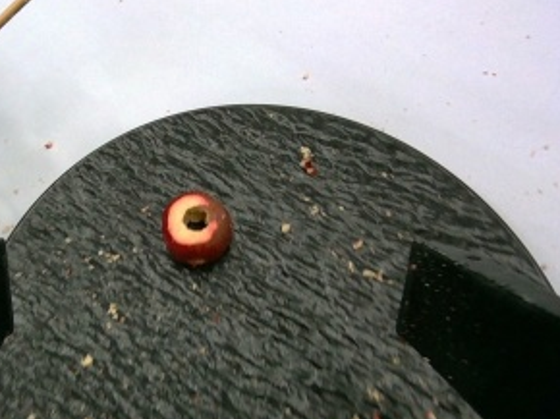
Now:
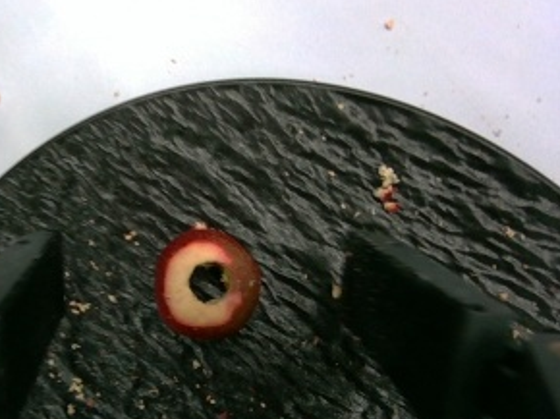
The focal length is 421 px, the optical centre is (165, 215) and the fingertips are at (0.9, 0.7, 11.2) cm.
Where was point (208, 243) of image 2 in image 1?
[193, 195]
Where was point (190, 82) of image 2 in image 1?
[177, 112]
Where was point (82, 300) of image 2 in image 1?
[114, 252]
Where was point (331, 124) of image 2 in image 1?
[266, 127]
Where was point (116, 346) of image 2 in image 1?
[138, 280]
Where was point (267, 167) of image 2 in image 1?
[231, 158]
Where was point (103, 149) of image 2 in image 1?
[123, 158]
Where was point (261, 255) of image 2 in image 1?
[233, 212]
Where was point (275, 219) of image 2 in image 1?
[239, 189]
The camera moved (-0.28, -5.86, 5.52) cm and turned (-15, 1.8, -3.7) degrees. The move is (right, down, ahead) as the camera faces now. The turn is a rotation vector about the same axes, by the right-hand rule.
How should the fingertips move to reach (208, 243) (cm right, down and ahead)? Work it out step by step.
Match in image 1: (193, 195)
Lens distortion: small
Corrected for the turn = (193, 195) rotated by (15, -1.8, 3.7) degrees = (186, 82)
Parallax in y = 82 - 243 = -161 px
Pixels from centre = 82 - 215 = -133 px
Depth = (focal length * move down - pixels from centre * move ahead) / parallax = (421 * (-5.86) - (-133) * 5.52) / (-161) = (-2467.06 - (-734.16)) / (-161) = -1732.9 / (-161) = 10.8 cm
Right of the camera = (x - centre x) * depth / focal length = (208 - 165) * 10.8 / 421 = 1.1 cm
Down from the camera = (y - centre y) * depth / focal length = (243 - 215) * 10.8 / 421 = 0.7 cm
From the fingertips = (right, down, depth) - fingertips = (1.1, 0.7, 10.8) - (0.9, 0.7, 11.2) = (0.2, 0.0, -0.4) cm
Between the fingers? yes
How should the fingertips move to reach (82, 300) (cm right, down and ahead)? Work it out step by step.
Match in image 1: (114, 252)
Lens distortion: small
Corrected for the turn = (114, 252) rotated by (15, -1.8, 3.7) degrees = (101, 137)
Parallax in y = 137 - 300 = -163 px
Pixels from centre = 137 - 215 = -78 px
Depth = (focal length * move down - pixels from centre * move ahead) / parallax = (421 * (-5.86) - (-78) * 5.52) / (-163) = (-2467.06 - (-430.56)) / (-163) = -2036.5 / (-163) = 12.5 cm
Right of the camera = (x - centre x) * depth / focal length = (82 - 165) * 12.5 / 421 = -2.5 cm
Down from the camera = (y - centre y) * depth / focal length = (300 - 215) * 12.5 / 421 = 2.5 cm
From the fingertips = (right, down, depth) - fingertips = (-2.5, 2.5, 12.5) - (0.9, 0.7, 11.2) = (-3.4, 1.8, 1.3) cm
Between the fingers? no
